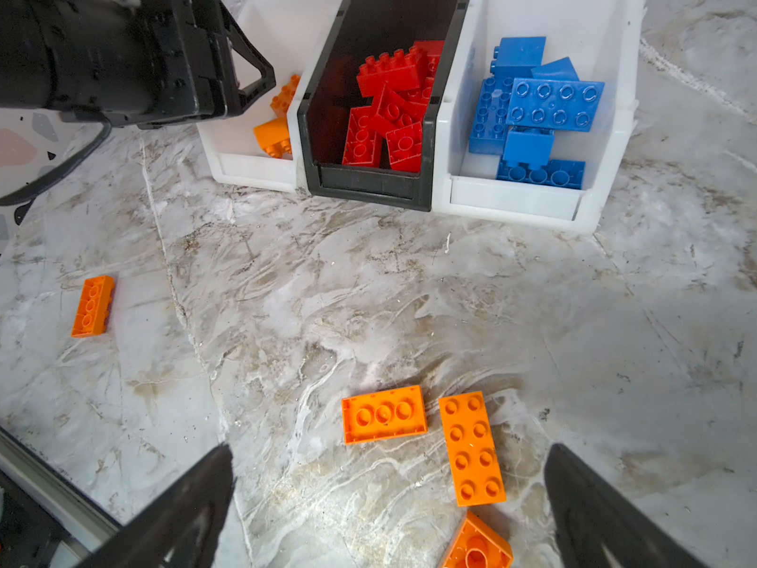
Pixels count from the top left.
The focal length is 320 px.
What's the sideways direction that gets the gripper in line with the orange brick @ (x=477, y=480)? Answer: right
Which vertical direction in the frame gets the orange brick @ (x=477, y=480) over to the black bin @ (x=375, y=26)? Answer: up
Is the orange brick @ (x=477, y=480) farther from the camera or closer to it than the black bin @ (x=375, y=26)? Answer: closer
